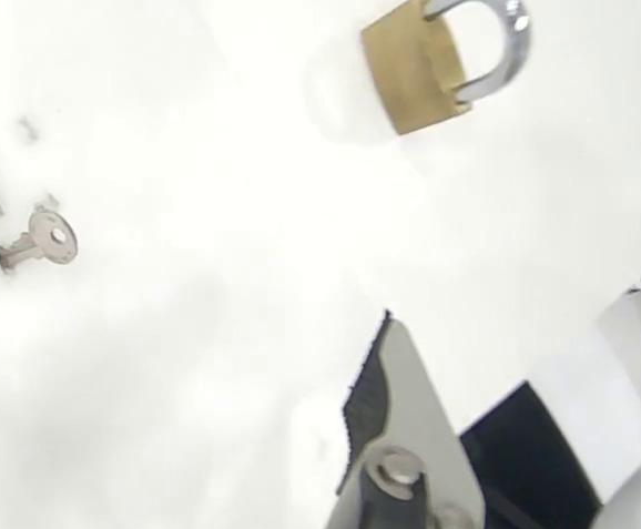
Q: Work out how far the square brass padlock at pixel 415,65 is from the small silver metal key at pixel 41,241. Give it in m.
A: 0.150 m.
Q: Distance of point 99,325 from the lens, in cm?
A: 18.4 cm.
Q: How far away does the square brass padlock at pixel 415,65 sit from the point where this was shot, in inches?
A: 8.6 in.
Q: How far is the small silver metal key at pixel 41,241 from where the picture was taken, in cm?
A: 17.0 cm.
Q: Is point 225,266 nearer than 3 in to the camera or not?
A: No.
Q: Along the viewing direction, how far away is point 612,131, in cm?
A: 30.3 cm.
